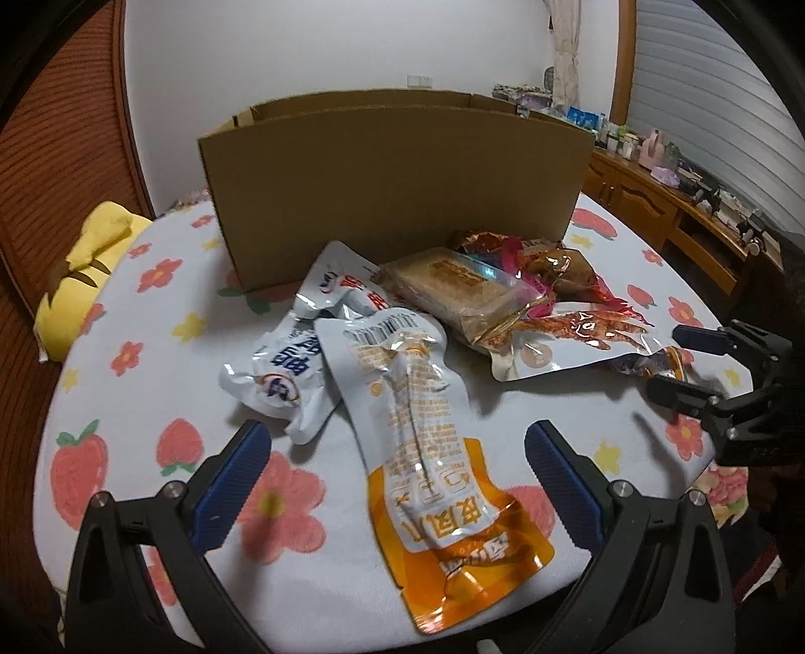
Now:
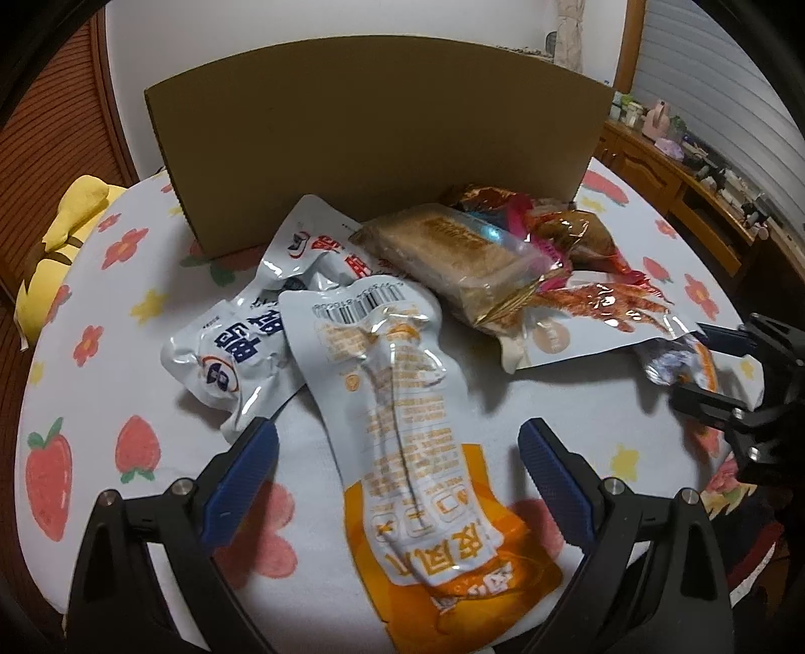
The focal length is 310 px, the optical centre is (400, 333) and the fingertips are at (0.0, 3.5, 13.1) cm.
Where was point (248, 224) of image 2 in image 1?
[284, 264]
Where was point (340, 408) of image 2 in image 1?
[365, 410]
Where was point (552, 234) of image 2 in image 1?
[539, 270]
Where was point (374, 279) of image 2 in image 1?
[391, 311]
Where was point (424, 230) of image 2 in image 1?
[432, 271]
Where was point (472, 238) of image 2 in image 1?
[471, 276]
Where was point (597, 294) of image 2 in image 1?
[579, 319]
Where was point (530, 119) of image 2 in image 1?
[520, 172]
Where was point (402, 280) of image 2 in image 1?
[414, 312]
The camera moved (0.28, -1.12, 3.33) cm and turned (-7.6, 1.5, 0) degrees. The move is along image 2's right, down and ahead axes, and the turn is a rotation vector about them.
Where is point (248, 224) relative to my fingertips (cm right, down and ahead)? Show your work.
Same point in image 1: (284, 264)
Lens distortion: too large to triangulate
Depth ≈ 16.2 cm
Right of the camera ≈ -9.1 cm
Down from the camera ≈ -6.6 cm
From the fingertips = (right, down, depth) − fingertips = (-9.1, -6.6, 16.2) − (0.0, 3.5, 13.1) = (-9.1, -10.1, 3.1) cm
Between the fingers? no
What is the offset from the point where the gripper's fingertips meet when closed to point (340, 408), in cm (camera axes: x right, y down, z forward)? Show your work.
Same point in image 1: (365, 410)
Lens distortion: small
Corrected for the turn = (365, 410) rotated by (7.6, -1.5, 0) degrees = (358, 368)
Shift in y = 368 − 408 = -40 px
Pixels from centre = 368 − 333 = 35 px
Depth = (focal length × move down − pixels from centre × move ahead) ÷ shift = (310 × (-1.12) − 35 × 3.33) ÷ (-40) = (-347.2 − 116.55) ÷ (-40) = -463.75 ÷ (-40) = 11.6 cm
Right of the camera = (x − centre x) × depth ÷ focal length = (340 − 400) × 11.6 ÷ 310 = -2.2 cm
Down from the camera = (y − centre y) × depth ÷ focal length = (408 − 333) × 11.6 ÷ 310 = 2.8 cm
From the fingertips = (right, down, depth) − fingertips = (-2.2, 2.8, 11.6) − (0.0, 3.5, 13.1) = (-2.2, -0.7, -1.5) cm
Between the fingers? maybe
